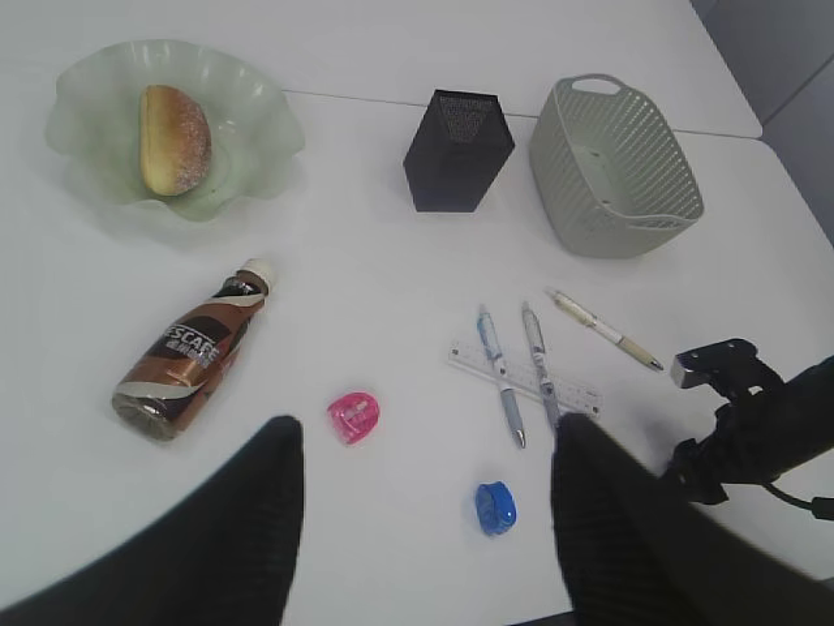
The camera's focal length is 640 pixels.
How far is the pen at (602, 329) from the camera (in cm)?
67.2
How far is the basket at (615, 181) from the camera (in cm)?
76.2
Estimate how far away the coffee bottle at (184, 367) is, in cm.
50.5
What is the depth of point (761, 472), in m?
0.512
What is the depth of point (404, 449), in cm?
55.2
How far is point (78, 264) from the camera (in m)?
0.544
